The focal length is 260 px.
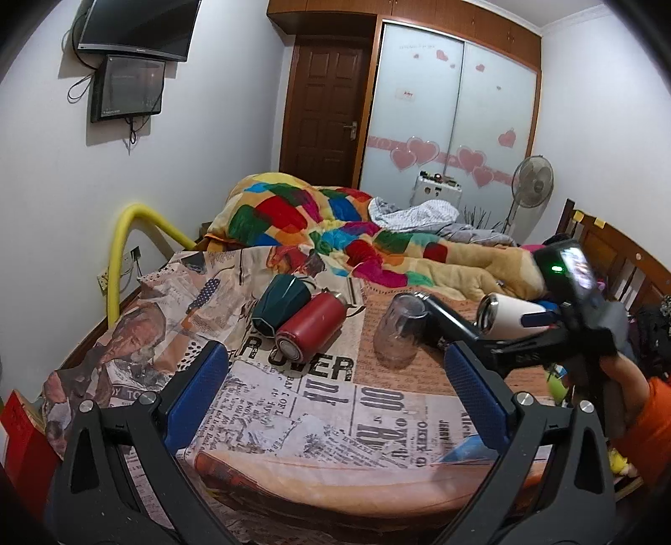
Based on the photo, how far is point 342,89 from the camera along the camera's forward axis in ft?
7.384

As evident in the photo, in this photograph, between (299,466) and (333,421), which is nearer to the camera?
(299,466)

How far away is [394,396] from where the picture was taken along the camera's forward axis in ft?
1.013

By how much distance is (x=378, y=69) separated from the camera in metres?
1.646

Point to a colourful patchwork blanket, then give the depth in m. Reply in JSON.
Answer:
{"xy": [335, 227], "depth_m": 0.977}

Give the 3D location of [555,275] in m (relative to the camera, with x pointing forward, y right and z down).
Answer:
(0.157, 0.183, 0.004)

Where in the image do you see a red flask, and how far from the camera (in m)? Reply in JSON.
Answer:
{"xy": [308, 331], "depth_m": 0.334}

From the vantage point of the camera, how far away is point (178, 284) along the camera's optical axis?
52.0cm

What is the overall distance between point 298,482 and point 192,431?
0.212m

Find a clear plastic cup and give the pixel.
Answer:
(398, 331)

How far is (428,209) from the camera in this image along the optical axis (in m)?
1.094

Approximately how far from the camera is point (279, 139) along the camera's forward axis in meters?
2.623

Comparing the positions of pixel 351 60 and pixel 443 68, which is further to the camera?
pixel 351 60

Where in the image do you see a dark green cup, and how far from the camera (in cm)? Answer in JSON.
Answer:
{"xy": [279, 305], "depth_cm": 36.4}

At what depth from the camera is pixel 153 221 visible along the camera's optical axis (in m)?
1.087

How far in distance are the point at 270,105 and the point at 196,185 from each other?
4.718 ft

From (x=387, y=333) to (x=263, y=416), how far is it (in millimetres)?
202

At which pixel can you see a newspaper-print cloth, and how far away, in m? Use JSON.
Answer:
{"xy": [318, 402], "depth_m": 0.295}

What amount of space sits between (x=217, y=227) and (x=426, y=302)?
74.1cm

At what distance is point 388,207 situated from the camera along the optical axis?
1121 millimetres

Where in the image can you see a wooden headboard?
(620, 260)

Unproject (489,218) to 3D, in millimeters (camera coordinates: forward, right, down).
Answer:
(2055, 1419, -484)

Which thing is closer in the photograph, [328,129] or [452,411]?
[452,411]
